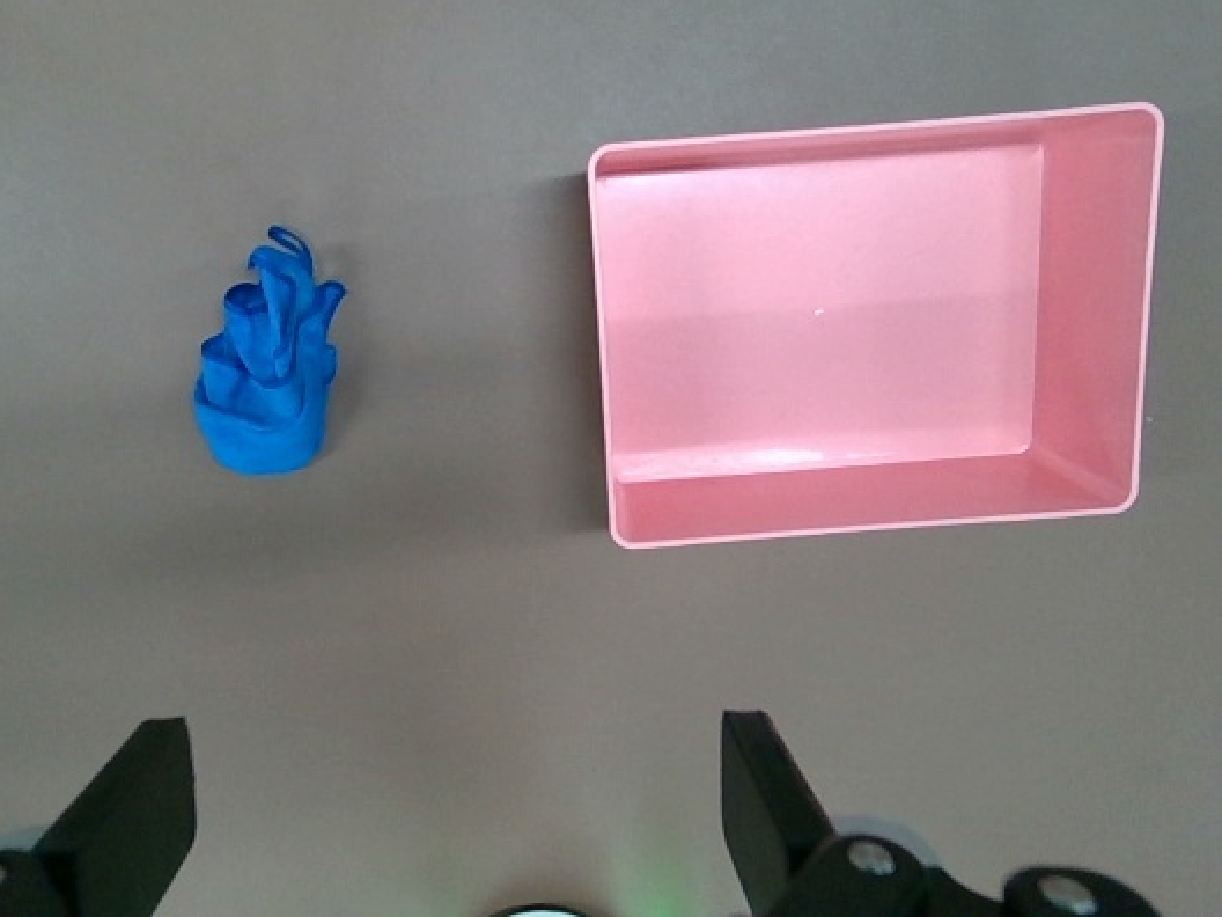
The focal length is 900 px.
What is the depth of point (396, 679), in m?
0.685
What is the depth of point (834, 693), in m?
0.681
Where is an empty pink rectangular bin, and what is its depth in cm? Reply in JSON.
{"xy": [871, 505], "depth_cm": 57.8}
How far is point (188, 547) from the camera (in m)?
0.665
